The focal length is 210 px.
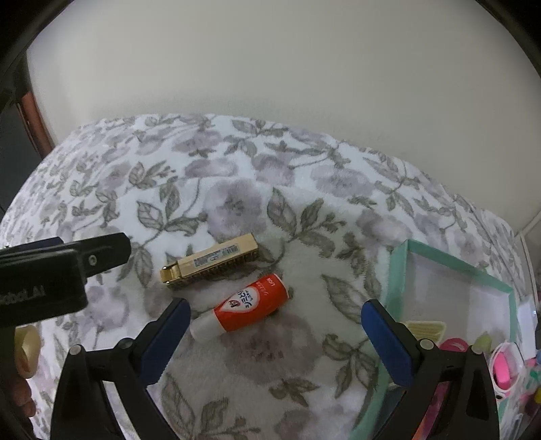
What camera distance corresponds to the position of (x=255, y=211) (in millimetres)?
196

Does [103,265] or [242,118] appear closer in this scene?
[103,265]

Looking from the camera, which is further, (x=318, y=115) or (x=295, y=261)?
(x=318, y=115)

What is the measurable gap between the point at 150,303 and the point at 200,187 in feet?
0.415

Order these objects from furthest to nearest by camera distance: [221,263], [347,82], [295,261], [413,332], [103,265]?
[347,82]
[295,261]
[221,263]
[413,332]
[103,265]

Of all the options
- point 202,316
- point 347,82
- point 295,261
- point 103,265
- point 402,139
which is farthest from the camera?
point 402,139

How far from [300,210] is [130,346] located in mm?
177

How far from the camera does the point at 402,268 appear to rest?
0.476ft

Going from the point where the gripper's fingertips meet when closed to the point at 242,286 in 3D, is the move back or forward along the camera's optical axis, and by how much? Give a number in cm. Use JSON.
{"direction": "forward", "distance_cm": 3.1}

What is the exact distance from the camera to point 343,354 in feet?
0.443

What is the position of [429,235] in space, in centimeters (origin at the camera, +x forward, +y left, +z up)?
(19.8, -18.4, 0.4)

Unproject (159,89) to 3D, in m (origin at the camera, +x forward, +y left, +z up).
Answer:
(0.307, 0.243, 0.316)

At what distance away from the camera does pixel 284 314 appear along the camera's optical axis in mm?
151

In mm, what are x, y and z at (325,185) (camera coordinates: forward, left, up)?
(224, -57, 59)

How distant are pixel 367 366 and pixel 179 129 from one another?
39.4 centimetres

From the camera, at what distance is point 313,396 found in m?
0.118

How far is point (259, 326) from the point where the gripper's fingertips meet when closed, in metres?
0.035

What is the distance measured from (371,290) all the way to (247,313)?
0.107 m

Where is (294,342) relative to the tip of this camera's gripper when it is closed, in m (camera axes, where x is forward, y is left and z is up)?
(0.011, -0.014, -0.040)

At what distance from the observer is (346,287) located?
16.4 centimetres

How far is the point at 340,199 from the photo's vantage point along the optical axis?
8.35 inches

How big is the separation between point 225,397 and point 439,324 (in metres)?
0.153

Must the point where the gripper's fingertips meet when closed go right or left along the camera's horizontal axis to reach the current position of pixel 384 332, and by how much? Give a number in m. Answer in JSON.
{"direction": "right", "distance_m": 0.050}

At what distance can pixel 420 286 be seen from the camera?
0.531ft

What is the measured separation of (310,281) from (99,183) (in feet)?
1.043

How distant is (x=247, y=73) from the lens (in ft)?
0.853
